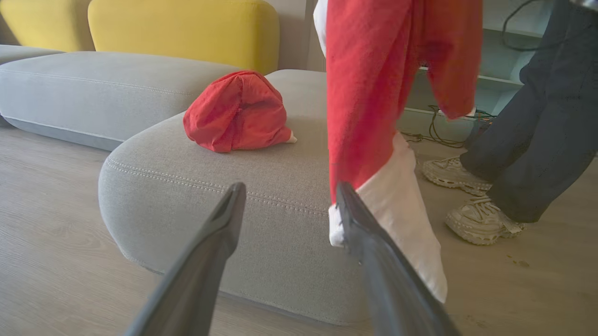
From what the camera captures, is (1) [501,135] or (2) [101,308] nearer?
(2) [101,308]

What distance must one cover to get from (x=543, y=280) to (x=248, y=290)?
86.5 cm

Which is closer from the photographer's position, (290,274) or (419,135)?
(290,274)

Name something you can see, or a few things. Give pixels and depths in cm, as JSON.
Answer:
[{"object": "grey seat", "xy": [186, 195], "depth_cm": 35.4}]

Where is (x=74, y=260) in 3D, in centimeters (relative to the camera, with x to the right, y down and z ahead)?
(-57.3, 25.7, 56.6)

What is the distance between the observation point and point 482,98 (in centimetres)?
139.9

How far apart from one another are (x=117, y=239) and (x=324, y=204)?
0.416 meters

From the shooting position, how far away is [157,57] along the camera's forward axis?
1.117 meters

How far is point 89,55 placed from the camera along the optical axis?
3.578ft

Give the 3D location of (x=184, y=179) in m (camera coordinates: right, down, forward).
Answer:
(-0.176, 0.029, 0.357)

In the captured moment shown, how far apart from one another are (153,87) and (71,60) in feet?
2.028

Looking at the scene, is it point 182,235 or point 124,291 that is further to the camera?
point 124,291

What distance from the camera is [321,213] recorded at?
1.066 feet

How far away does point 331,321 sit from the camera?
40.1cm

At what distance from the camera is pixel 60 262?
558mm

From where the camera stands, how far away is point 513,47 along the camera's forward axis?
123.2 cm

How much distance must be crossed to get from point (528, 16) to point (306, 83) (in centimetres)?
136.0

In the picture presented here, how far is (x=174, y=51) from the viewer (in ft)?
4.093
